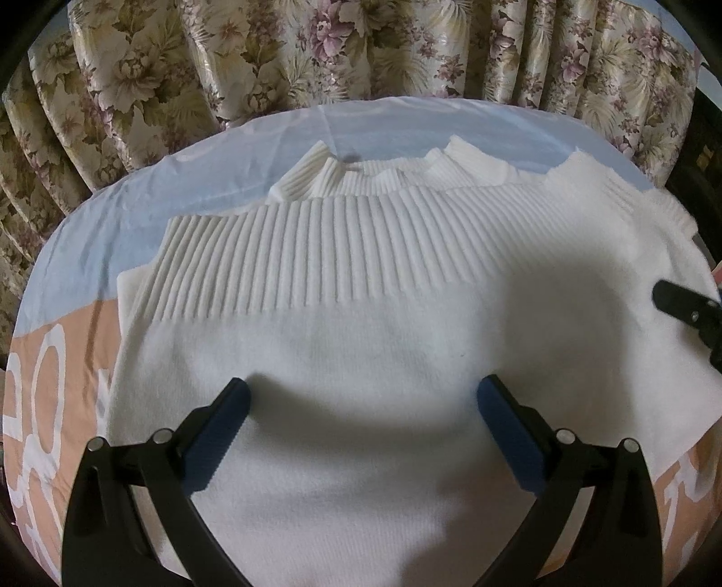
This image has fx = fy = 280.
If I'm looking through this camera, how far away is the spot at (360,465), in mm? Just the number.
92
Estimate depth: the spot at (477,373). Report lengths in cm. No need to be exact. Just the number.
11
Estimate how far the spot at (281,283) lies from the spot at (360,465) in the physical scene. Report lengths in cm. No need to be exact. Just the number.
9
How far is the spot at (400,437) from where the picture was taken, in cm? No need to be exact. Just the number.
10
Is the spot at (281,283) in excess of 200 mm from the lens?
no
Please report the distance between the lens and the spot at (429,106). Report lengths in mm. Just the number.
288
